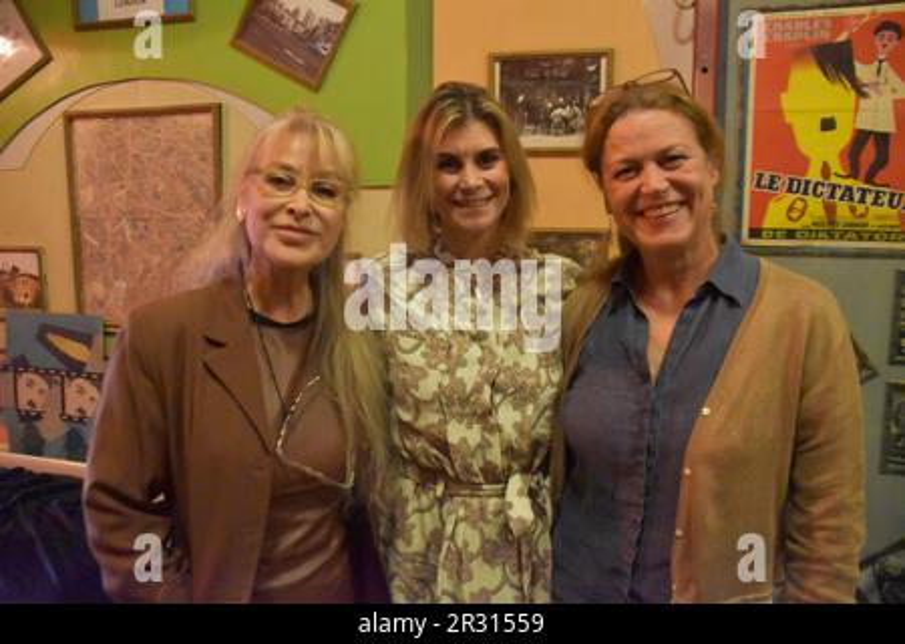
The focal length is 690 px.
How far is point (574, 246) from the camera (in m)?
1.49
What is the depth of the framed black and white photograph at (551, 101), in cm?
146.8
